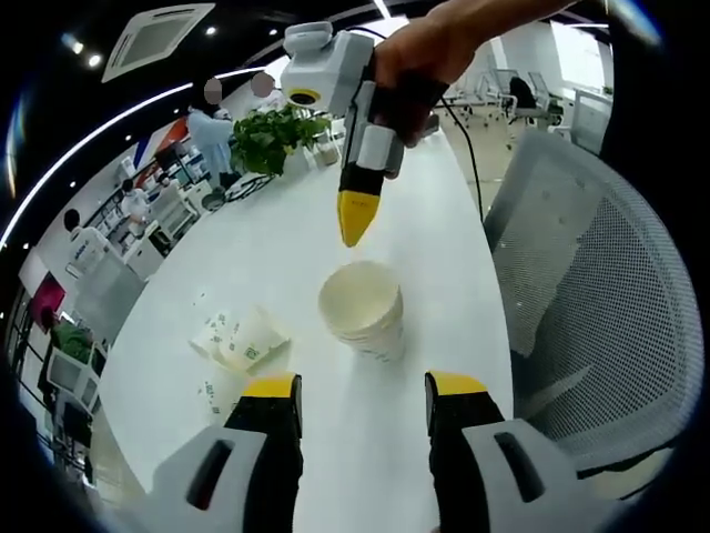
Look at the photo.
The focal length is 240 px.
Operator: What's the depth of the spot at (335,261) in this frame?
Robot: 40.5 centimetres
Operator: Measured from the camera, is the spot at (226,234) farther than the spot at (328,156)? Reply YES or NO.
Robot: NO
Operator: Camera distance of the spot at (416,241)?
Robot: 37.9 centimetres
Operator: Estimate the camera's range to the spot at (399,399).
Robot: 21.7 centimetres
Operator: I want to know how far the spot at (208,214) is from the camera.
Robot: 100.4 centimetres
